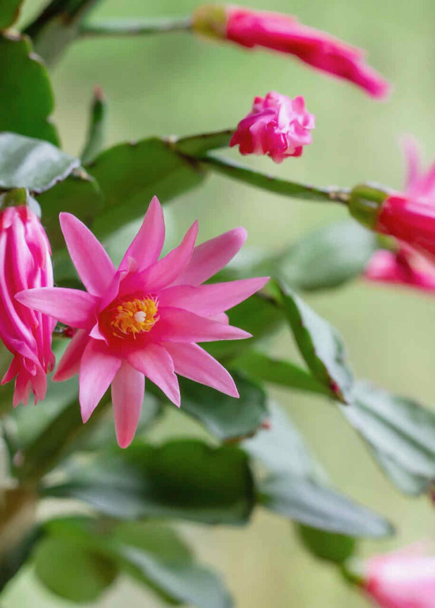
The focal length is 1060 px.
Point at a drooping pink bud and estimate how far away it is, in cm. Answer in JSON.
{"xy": [289, 43], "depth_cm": 18.5}
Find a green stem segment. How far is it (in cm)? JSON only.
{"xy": [273, 181], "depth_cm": 16.3}
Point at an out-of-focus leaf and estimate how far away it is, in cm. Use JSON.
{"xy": [164, 483], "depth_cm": 19.8}
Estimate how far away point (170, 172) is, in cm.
16.8
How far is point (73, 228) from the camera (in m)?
0.13
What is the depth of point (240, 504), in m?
0.19
